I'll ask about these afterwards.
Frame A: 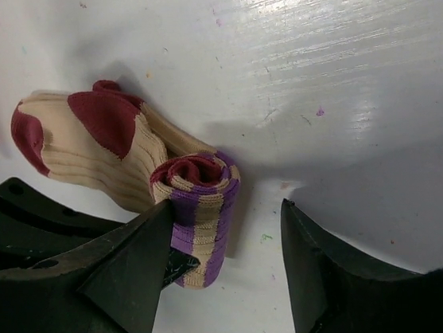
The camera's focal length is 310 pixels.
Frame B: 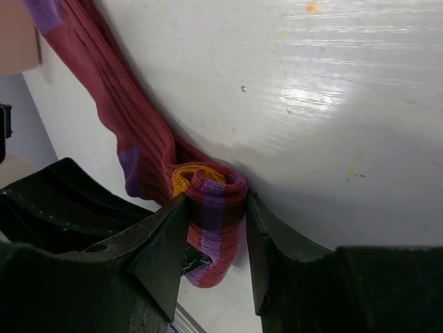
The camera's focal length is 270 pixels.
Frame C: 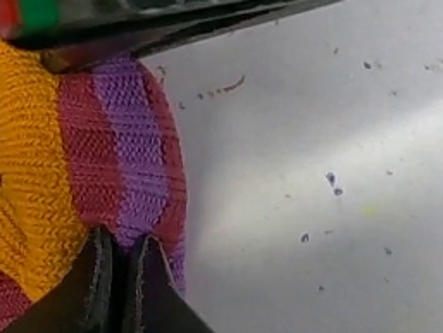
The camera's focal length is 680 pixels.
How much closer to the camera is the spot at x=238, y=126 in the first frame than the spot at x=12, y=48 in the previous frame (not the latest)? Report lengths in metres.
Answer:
0.149 m
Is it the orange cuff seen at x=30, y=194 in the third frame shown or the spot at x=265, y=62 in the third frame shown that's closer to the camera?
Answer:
the orange cuff seen at x=30, y=194 in the third frame shown
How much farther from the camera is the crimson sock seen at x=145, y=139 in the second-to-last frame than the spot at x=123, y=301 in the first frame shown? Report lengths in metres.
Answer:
0.097 m
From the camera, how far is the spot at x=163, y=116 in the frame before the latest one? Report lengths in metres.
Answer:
0.181 m
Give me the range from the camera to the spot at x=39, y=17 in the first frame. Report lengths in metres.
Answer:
0.212 m
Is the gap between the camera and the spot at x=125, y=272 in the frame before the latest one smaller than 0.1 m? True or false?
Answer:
true
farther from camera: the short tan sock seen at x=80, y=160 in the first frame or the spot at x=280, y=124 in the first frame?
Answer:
the short tan sock seen at x=80, y=160 in the first frame
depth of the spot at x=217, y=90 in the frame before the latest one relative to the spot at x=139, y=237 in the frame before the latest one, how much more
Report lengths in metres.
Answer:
0.050 m
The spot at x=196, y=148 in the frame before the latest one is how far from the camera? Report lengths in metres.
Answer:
0.169 m
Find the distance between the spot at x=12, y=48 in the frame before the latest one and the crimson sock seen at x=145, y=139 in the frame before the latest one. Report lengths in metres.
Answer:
0.238 m
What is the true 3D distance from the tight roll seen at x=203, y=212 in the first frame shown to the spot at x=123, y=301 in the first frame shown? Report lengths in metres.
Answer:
0.063 m
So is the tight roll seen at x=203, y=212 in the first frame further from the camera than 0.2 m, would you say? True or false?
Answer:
false
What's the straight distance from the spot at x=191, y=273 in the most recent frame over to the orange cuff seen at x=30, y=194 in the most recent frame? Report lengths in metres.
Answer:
0.048 m
